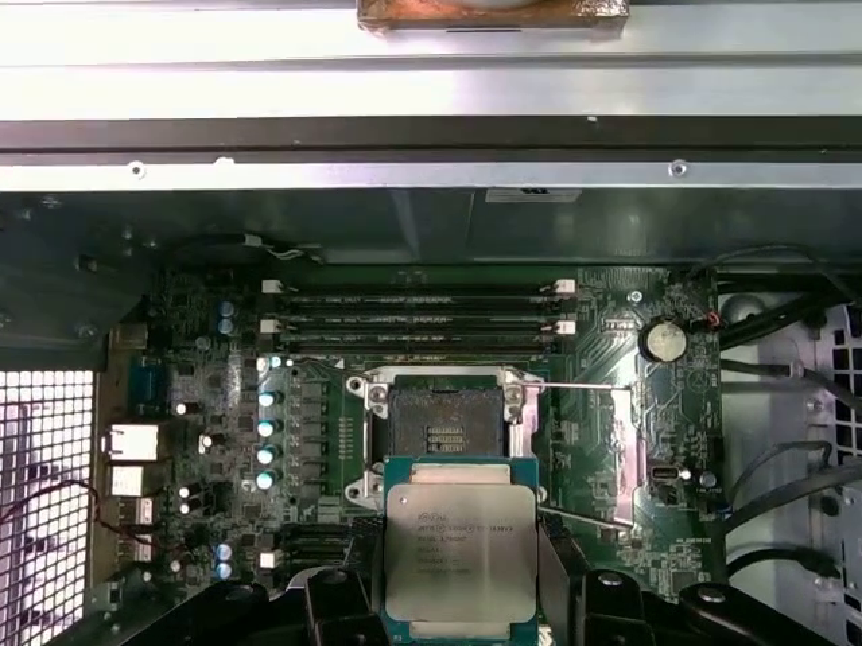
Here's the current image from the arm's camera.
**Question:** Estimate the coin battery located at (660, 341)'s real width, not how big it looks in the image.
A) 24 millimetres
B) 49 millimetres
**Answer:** A) 24 millimetres

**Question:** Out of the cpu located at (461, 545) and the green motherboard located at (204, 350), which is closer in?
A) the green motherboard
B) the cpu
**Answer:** B) the cpu

